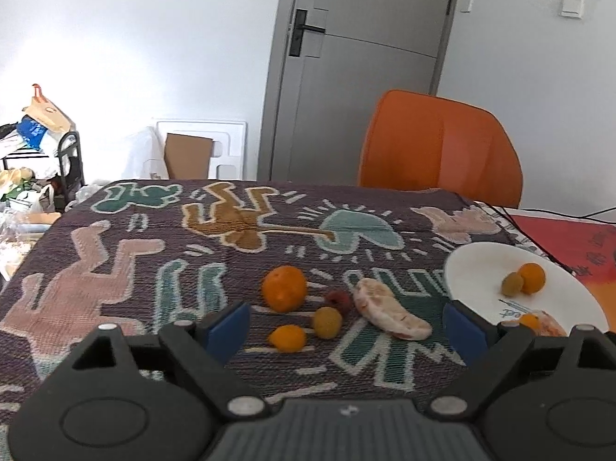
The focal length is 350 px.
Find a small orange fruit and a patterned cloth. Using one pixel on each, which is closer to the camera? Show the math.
Small orange fruit: pixel (287, 338), depth ≈ 25.4 cm
Patterned cloth: pixel (120, 266), depth ≈ 29.8 cm
Comparison: 25.4 < 29.8
Closer to the camera: small orange fruit
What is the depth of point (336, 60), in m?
1.55
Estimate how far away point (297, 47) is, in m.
1.47
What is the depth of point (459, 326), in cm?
12.4
